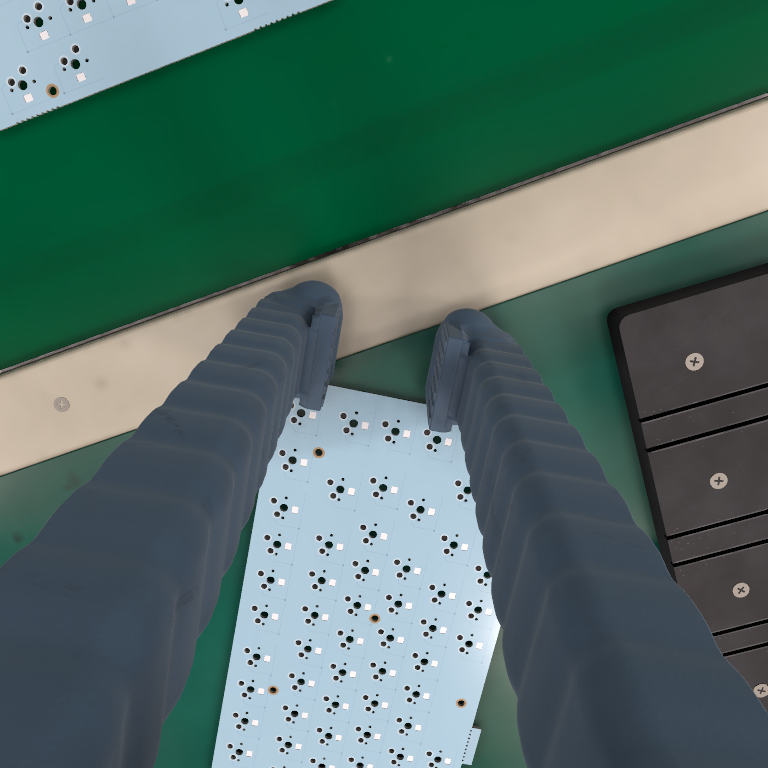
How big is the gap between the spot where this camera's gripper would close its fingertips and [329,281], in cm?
4.0

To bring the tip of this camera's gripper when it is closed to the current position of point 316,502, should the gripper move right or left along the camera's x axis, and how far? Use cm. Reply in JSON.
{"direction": "left", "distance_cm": 3.1}

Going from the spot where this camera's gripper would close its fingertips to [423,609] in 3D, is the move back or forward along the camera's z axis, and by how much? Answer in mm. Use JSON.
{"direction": "forward", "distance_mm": 42}

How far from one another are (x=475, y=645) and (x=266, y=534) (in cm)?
11.5

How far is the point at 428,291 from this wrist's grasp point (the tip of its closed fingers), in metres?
0.034

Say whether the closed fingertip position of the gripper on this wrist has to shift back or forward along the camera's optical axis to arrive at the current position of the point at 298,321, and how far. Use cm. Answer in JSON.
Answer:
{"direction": "back", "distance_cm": 4.4}

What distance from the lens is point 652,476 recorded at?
31.2 centimetres

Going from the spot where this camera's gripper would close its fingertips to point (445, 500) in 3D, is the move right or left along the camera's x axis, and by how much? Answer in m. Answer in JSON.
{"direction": "right", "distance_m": 0.028}

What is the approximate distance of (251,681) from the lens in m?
0.356

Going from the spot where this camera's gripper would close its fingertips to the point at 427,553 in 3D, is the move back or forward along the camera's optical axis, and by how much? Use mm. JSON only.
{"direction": "forward", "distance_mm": 34}

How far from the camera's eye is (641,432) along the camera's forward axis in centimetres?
30.8

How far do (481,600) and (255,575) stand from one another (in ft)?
0.356

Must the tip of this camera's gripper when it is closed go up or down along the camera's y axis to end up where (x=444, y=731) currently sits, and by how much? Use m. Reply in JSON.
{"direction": "down", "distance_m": 0.188}

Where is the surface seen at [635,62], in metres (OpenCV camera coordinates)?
(0.102, -0.131, 0.292)

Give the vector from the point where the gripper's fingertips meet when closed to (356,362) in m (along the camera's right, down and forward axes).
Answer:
(-0.012, 0.003, 0.015)

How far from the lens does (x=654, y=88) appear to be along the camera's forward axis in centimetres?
29.5

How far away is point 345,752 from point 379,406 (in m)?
0.185

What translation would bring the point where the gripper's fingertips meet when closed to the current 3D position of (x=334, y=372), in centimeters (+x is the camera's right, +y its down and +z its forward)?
(-2.2, 0.7, 1.6)

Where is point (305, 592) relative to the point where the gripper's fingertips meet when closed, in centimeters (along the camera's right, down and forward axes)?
(-3.8, 11.2, 4.0)

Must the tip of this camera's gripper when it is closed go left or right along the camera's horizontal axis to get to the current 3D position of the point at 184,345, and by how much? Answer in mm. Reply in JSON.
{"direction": "left", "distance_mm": 88}
